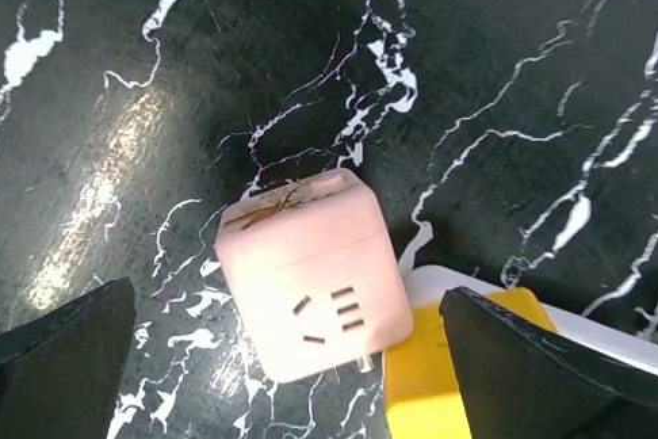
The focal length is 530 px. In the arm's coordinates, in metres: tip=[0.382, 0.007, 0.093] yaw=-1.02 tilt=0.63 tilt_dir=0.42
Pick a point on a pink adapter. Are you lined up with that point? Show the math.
Pink adapter: at (303, 249)
Spot straight below the gripper: (285, 267)
Offset right in the picture: about 0.006 m
Offset up in the picture: about 0.007 m
Picture right, in the arm's axes = (cos(yaw), sin(yaw)) = (cos(-1.02), sin(-1.02)) = (0.523, -0.852)
Picture up, in the arm's axes = (-sin(yaw), cos(yaw)) = (0.852, 0.523)
Move = offset right * picture right + offset up * picture up = 0.006 * (0.523, -0.852) + 0.007 * (0.852, 0.523) = (0.009, -0.001) m
New position = tip + move = (0.382, 0.007) + (0.009, -0.001) = (0.391, 0.006) m
Distance to move = sqrt(0.009^2 + (-0.001)^2) = 0.009 m
Lined up (within 0.02 m)? 0.009 < 0.02, so yes
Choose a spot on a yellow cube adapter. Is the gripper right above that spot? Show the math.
Yellow cube adapter: at (427, 419)
Spot straight below the gripper: (285, 267)
Offset right in the picture: about 0.041 m
Offset up in the picture: about -0.038 m
Picture right, in the arm's axes = (cos(yaw), sin(yaw)) = (cos(-1.02), sin(-1.02)) = (0.523, -0.852)
Picture up, in the arm's axes = (-sin(yaw), cos(yaw)) = (0.852, 0.523)
Move = offset right * picture right + offset up * picture up = 0.041 * (0.523, -0.852) + (-0.038) * (0.852, 0.523) = (-0.011, -0.055) m
New position = tip + move = (0.382, 0.007) + (-0.011, -0.055) = (0.371, -0.048) m
Distance to move = sqrt((-0.011)^2 + (-0.055)^2) = 0.056 m
Lined up (within 0.02 m)? 0.056 >= 0.02, so no
